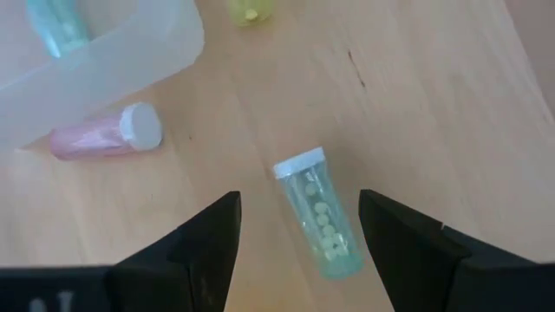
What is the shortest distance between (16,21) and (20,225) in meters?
0.141

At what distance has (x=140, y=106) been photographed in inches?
6.42

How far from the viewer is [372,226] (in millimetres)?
95

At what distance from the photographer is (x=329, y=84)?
15.0cm

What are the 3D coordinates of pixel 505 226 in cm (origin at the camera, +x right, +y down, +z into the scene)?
(11.1, 3.4, 13.6)

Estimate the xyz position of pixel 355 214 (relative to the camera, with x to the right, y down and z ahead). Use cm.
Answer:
(4.2, 3.1, 15.0)

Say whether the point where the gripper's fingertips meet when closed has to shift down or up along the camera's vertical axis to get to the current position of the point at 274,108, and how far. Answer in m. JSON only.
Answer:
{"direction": "up", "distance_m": 0.045}

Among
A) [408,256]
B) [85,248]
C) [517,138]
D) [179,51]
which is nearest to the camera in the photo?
[408,256]

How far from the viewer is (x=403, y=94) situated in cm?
14.3

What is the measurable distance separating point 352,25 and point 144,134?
12.9 centimetres

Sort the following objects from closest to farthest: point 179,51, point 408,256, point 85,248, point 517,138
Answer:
point 408,256 < point 517,138 < point 179,51 < point 85,248

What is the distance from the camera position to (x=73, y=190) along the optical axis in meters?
0.188

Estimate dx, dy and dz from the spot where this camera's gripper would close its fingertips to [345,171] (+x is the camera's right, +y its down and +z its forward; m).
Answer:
(0.026, -0.011, 0.041)

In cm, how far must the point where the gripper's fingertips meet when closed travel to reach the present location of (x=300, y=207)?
3.2

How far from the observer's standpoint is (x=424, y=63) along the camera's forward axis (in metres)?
0.140

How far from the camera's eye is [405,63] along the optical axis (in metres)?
0.142

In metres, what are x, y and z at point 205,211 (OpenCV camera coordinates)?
(-0.022, 0.016, 0.085)

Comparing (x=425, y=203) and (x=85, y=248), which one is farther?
(x=85, y=248)

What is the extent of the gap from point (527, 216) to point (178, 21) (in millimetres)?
212

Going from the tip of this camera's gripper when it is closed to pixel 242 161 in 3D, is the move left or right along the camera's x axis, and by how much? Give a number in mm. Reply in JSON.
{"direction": "left", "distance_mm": 31}

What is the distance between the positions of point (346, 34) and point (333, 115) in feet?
0.141

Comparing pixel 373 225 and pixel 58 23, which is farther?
pixel 58 23

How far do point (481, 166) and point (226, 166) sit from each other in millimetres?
133

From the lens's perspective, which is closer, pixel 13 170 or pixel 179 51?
pixel 179 51

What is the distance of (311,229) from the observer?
0.141m

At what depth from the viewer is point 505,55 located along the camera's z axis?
13.3cm
